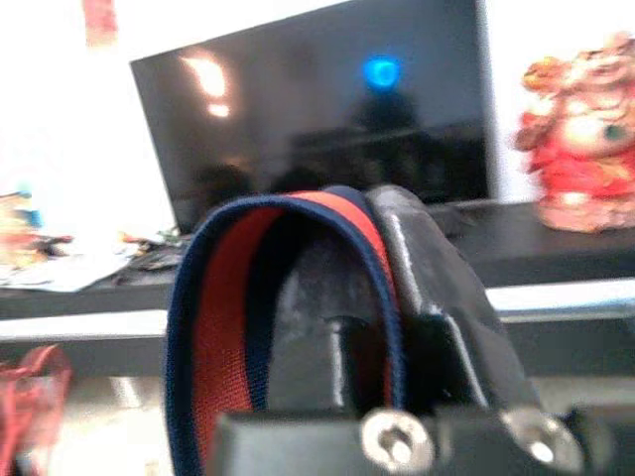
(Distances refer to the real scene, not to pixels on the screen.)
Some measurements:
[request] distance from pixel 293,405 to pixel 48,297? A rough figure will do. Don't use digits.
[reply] one thousand nineteen millimetres
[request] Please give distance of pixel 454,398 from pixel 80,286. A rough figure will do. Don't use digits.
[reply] nine hundred ninety-four millimetres
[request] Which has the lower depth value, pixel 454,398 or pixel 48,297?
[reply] pixel 454,398
